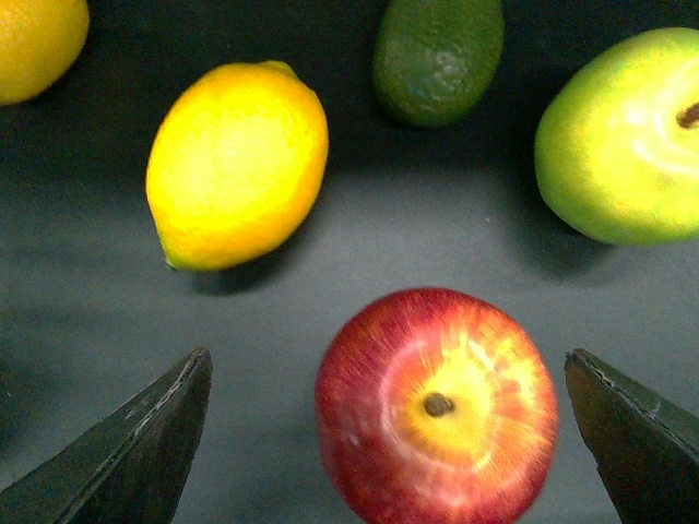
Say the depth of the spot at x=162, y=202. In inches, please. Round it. 6 in
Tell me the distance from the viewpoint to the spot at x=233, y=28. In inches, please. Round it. 9 in
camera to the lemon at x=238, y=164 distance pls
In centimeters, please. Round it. 15 cm
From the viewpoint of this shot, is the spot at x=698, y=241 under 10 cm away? no
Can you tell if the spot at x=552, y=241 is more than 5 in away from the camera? yes
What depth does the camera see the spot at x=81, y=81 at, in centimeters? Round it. 22 cm
